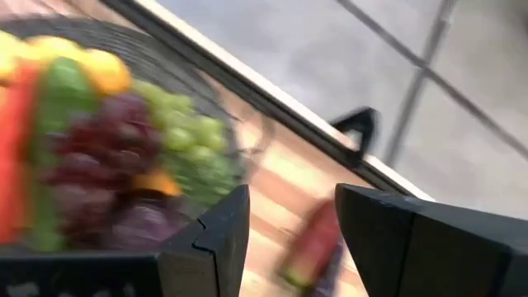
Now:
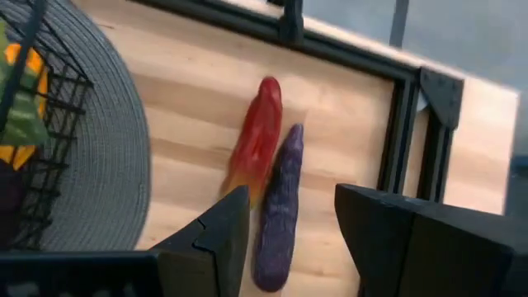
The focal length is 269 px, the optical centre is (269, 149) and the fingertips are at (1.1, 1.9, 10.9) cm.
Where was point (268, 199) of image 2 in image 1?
[317, 281]
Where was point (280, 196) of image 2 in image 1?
[324, 281]
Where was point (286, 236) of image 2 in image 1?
out of view
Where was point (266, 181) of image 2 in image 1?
[315, 267]
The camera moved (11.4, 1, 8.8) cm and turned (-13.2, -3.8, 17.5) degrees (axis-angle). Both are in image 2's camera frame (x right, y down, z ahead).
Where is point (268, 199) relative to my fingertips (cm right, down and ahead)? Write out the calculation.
In image 1: (317, 281)
Lens distortion: small
Without the rotation = (317, 281) rotated by (13.2, 3.8, -17.5) degrees = (358, 192)
Parallax in x = 358 − 268 = 90 px
Pixels from centre = 358 − 269 = 89 px
Depth = (focal length × move right − pixels from centre × move ahead) ÷ parallax = (269 × 11.4 − 89 × 8.8) ÷ 90 = (3066.6 − 783.2) ÷ 90 = 2283.4 ÷ 90 = 25.4 cm
Right of the camera = (x − centre x) × depth ÷ focal length = (268 − 269) × 25.4 ÷ 269 = -0.1 cm
Down from the camera = (y − centre y) × depth ÷ focal length = (199 − 149) × 25.4 ÷ 269 = 4.7 cm
Offset = (right, down, depth) − fingertips = (-0.1, 4.7, 25.4) − (1.1, 1.9, 10.9) = (-1.2, 2.8, 14.5) cm
Is that point where the fingertips would close? no
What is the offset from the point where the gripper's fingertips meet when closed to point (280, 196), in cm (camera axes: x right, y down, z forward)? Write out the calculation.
In image 1: (324, 281)
Lens distortion: small
Without the rotation = (324, 281) rotated by (13.2, 3.8, -17.5) degrees = (364, 190)
Parallax in x = 364 − 280 = 84 px
Pixels from centre = 364 − 269 = 95 px
Depth = (focal length × move right − pixels from centre × move ahead) ÷ parallax = (269 × 11.4 − 95 × 8.8) ÷ 84 = (3066.6 − 836) ÷ 84 = 2230.6 ÷ 84 = 26.6 cm
Right of the camera = (x − centre x) × depth ÷ focal length = (280 − 269) × 26.6 ÷ 269 = 1.1 cm
Down from the camera = (y − centre y) × depth ÷ focal length = (196 − 149) × 26.6 ÷ 269 = 4.6 cm
Offset = (right, down, depth) − fingertips = (1.1, 4.6, 26.6) − (1.1, 1.9, 10.9) = (0.0, 2.7, 15.7) cm
Is that point where the fingertips would close? no
